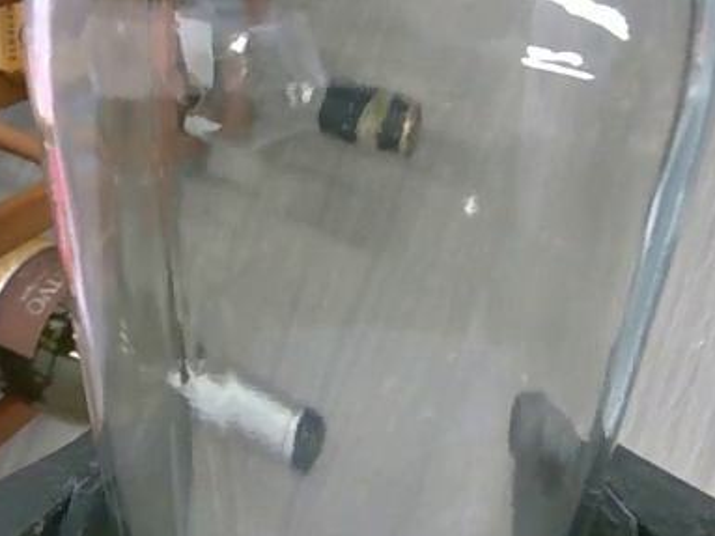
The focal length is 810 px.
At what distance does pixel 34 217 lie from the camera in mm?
351

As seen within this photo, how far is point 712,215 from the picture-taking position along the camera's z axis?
43.6 cm

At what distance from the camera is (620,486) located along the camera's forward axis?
9.4cm

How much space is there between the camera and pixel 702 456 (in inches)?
15.61

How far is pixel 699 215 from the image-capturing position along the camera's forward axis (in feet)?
1.435

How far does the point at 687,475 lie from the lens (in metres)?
0.395

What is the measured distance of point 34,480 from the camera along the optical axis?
3.80 inches

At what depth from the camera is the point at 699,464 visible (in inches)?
15.58

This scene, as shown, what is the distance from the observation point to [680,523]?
8.1 cm
